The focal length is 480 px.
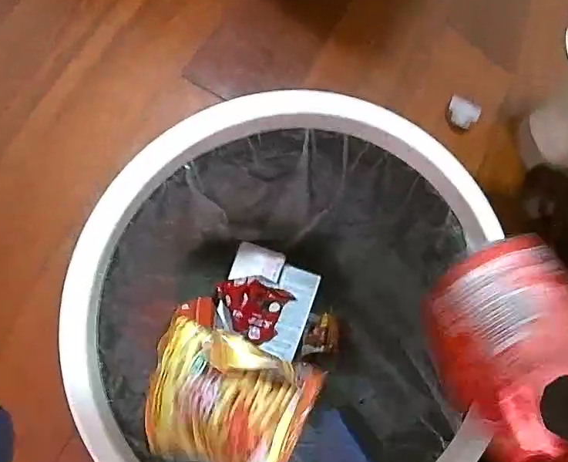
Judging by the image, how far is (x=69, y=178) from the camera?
0.470m

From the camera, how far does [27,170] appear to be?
461 mm

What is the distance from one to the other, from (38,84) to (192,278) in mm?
300

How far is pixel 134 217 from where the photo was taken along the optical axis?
23.0cm

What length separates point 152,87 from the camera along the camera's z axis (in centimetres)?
50.5

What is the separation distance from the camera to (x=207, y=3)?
0.536m

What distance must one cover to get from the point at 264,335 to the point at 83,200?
239mm

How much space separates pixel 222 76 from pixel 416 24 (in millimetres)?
288

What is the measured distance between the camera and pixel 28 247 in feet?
1.472

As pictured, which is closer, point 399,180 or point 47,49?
point 399,180

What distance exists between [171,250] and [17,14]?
413 millimetres

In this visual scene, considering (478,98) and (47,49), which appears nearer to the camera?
(47,49)

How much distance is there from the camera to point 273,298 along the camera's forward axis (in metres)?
0.417

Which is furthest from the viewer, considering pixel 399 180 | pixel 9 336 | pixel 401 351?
pixel 9 336

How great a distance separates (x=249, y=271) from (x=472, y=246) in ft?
0.739

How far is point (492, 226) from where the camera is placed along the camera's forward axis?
0.254 metres

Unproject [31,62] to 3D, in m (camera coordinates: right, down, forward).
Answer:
(-0.286, -0.210, 0.481)

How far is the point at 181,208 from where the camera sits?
282 millimetres

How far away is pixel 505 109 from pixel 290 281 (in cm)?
42.2

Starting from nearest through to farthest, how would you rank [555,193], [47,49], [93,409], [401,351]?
[93,409] < [401,351] < [47,49] < [555,193]

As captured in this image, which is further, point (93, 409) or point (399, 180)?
point (399, 180)

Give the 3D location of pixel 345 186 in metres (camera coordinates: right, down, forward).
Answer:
(0.042, -0.030, 0.313)

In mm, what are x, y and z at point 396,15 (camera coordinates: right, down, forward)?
(167, -290, 589)
